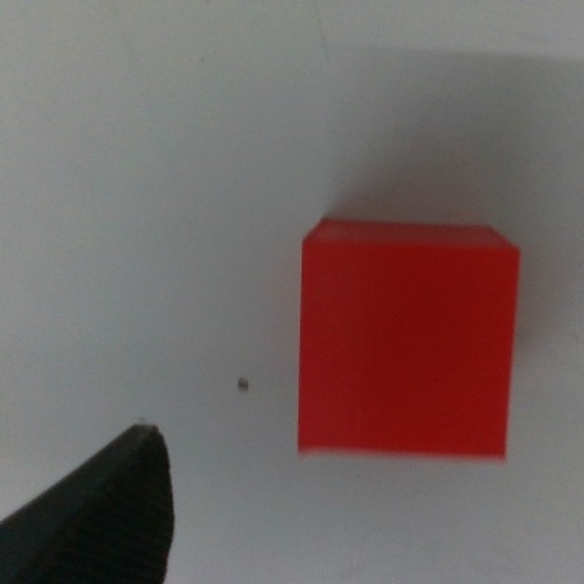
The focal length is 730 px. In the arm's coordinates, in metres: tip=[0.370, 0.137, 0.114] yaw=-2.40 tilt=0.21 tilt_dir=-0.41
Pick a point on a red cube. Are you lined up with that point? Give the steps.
Red cube: at (409, 284)
Going straight down, the gripper lands at: (398, 389)
Offset right in the picture ≈ 0.002 m
Offset up in the picture ≈ 0.024 m
Picture right, in the arm's axes = (cos(yaw), sin(yaw)) = (cos(-2.40), sin(-2.40)) = (-0.737, -0.675)
Picture up, in the arm's axes = (-sin(yaw), cos(yaw)) = (0.675, -0.737)
Move = offset right × picture right + offset up × picture up = 0.002 × (-0.737, -0.675) + 0.024 × (0.675, -0.737) = (0.015, -0.019) m
Target = tip + move = (0.370, 0.137) + (0.015, -0.019) = (0.385, 0.118) m
Length of the move = √(0.015² + (-0.019)²) = 0.024 m
Lined up (within 0.02 m)? 0.024 ≥ 0.02, so no
